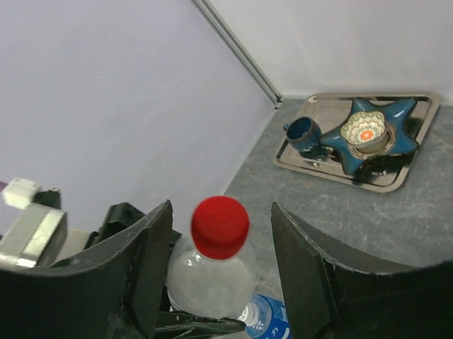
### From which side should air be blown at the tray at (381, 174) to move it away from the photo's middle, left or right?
Left

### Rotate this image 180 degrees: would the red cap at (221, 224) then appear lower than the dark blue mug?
No

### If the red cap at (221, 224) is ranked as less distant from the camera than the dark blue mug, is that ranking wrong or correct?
Correct

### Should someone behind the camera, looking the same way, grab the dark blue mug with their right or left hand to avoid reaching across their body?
Right

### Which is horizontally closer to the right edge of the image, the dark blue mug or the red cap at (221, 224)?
The dark blue mug

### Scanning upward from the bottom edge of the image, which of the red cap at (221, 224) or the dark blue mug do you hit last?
The dark blue mug

